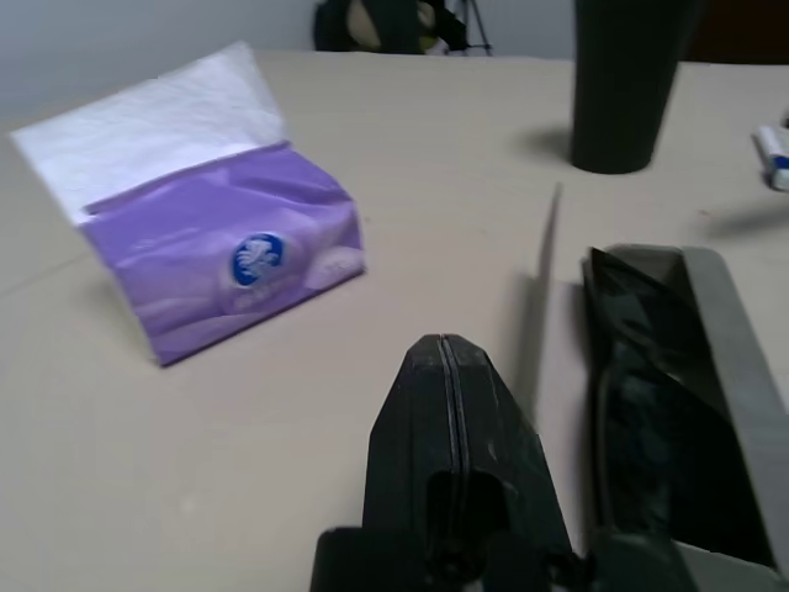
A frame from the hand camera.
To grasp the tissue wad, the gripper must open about 109mm.
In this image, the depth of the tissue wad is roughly 217mm.
